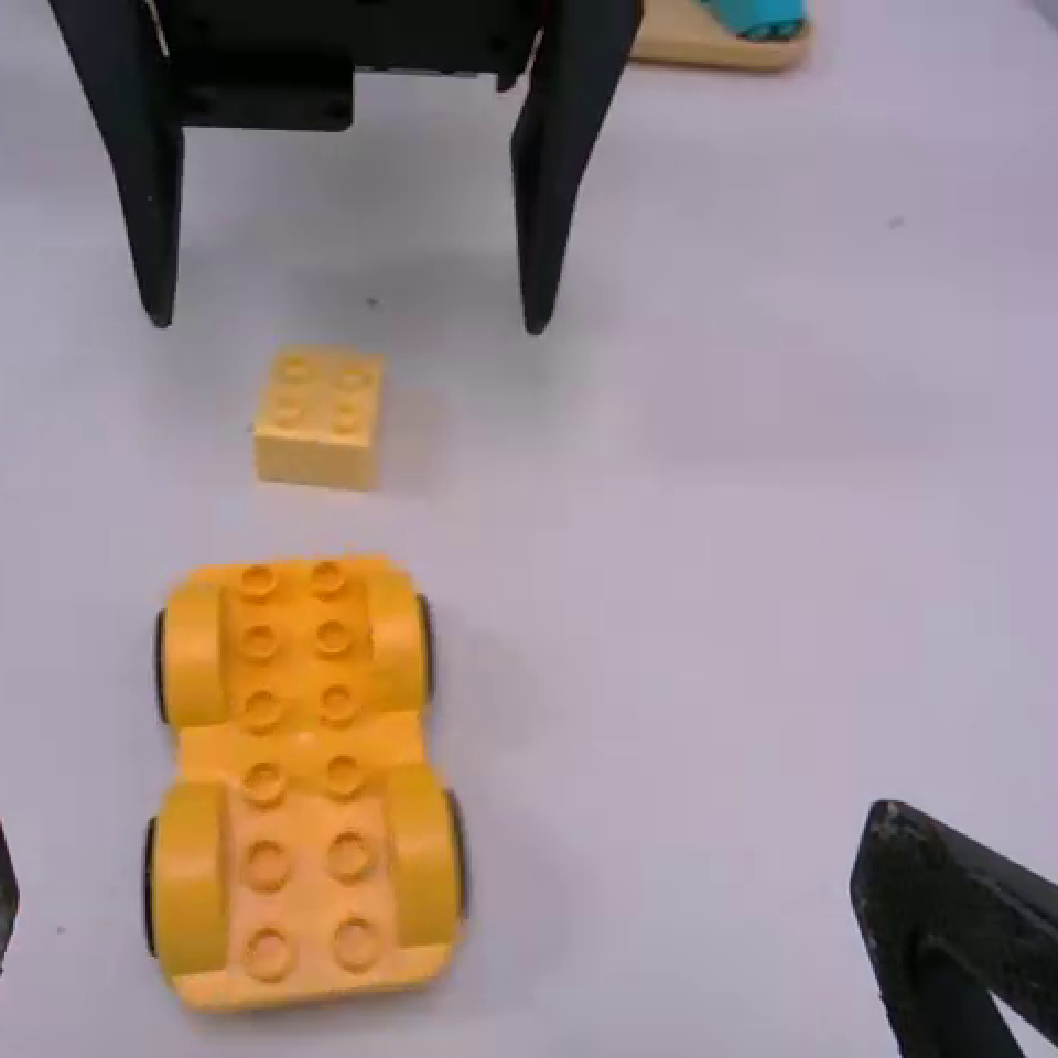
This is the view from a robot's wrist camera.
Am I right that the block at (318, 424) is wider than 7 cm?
no
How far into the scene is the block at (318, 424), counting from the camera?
23.4 cm
